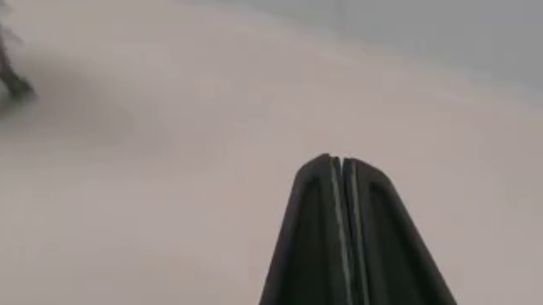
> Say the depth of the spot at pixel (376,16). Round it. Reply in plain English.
In this image, the depth of the spot at pixel (376,16) is roughly 72 centimeters.
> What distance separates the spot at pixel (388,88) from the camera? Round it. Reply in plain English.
Looking through the camera, the spot at pixel (388,88) is about 67 centimeters away.
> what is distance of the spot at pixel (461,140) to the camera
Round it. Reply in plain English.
The estimated depth of the spot at pixel (461,140) from the camera is 59 centimeters.
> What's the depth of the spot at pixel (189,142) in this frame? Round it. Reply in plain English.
Along the camera's viewing axis, the spot at pixel (189,142) is 55 centimeters out.
